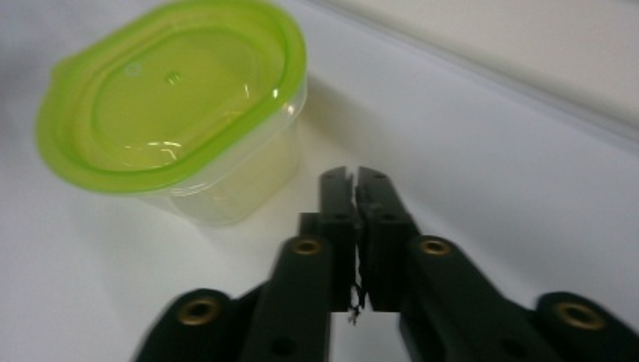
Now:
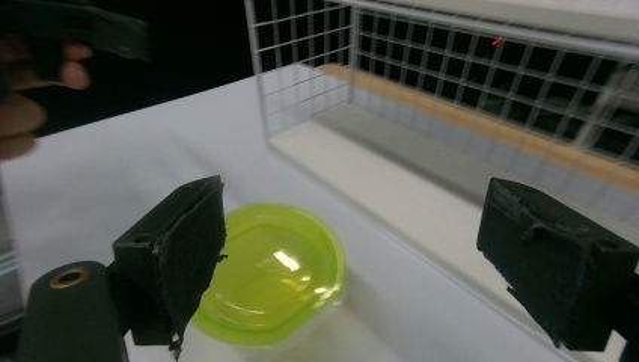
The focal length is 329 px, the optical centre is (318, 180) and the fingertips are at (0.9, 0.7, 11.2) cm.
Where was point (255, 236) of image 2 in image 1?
[170, 46]
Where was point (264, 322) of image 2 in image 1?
[172, 156]
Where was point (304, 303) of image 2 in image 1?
[232, 120]
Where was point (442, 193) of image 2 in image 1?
out of view
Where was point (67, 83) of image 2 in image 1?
out of view
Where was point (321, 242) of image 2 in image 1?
[267, 32]
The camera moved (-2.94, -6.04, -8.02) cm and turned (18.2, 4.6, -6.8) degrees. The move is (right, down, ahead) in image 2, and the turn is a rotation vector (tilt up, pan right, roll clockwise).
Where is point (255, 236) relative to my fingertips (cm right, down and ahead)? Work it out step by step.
In image 1: (170, 46)
Lens distortion: small
Without the rotation = (170, 46) rotated by (-18.2, -4.6, 6.8) degrees = (161, 137)
Disparity in y = 137 - 236 = -99 px
Pixels from centre = 137 - 180 = -43 px
Depth = (focal length * move down - pixels from centre * move ahead) / disparity = (329 * (-6.04) - (-43) * (-8.02)) / (-99) = (-1987.16 - 344.86) / (-99) = -2332.02 / (-99) = 23.6 cm
Right of the camera = (x - centre x) * depth / focal length = (255 - 318) * 23.6 / 329 = -4.5 cm
Down from the camera = (y - centre y) * depth / focal length = (236 - 180) * 23.6 / 329 = 4.0 cm
From the fingertips = (right, down, depth) - fingertips = (-4.5, 4.0, 23.6) - (0.9, 0.7, 11.2) = (-5.4, 3.3, 12.4) cm
Between the fingers? no
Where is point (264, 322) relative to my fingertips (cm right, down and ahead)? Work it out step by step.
In image 1: (172, 156)
Lens distortion: small
Without the rotation = (172, 156) rotated by (-18.2, -4.6, 6.8) degrees = (133, 243)
Disparity in x = 133 - 264 = -131 px
Pixels from centre = 133 - 318 = -185 px
Depth = (focal length * move right - pixels from centre * move ahead) / disparity = (329 * (-2.94) - (-185) * (-8.02)) / (-131) = (-967.26 - 1483.7) / (-131) = -2450.96 / (-131) = 18.7 cm
Right of the camera = (x - centre x) * depth / focal length = (264 - 318) * 18.7 / 329 = -3.1 cm
Down from the camera = (y - centre y) * depth / focal length = (322 - 180) * 18.7 / 329 = 8.1 cm
From the fingertips = (right, down, depth) - fingertips = (-3.1, 8.1, 18.7) - (0.9, 0.7, 11.2) = (-4.0, 7.4, 7.5) cm
Between the fingers? no
